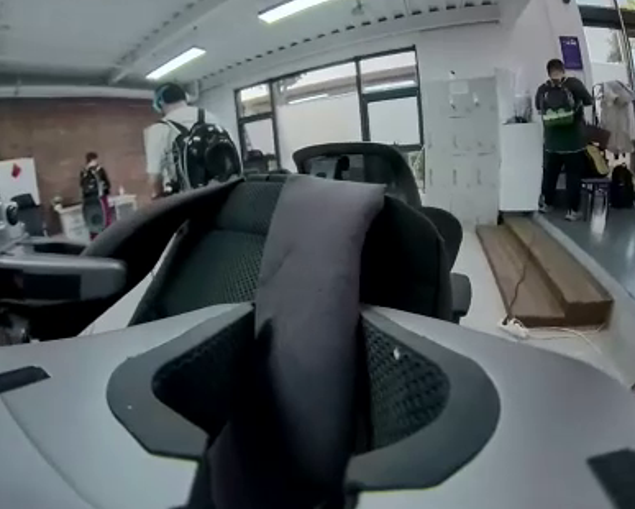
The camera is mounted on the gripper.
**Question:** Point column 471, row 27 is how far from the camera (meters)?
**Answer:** Depth: 2.166 meters.

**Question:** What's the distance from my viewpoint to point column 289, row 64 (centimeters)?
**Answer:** Maybe 353.7 centimeters.

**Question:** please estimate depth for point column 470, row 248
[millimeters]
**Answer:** 2542 millimeters or so.

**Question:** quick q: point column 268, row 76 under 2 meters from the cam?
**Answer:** No

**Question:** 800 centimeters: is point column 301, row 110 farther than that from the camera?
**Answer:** No

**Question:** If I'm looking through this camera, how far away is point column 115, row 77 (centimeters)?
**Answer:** The depth is 257.2 centimeters.

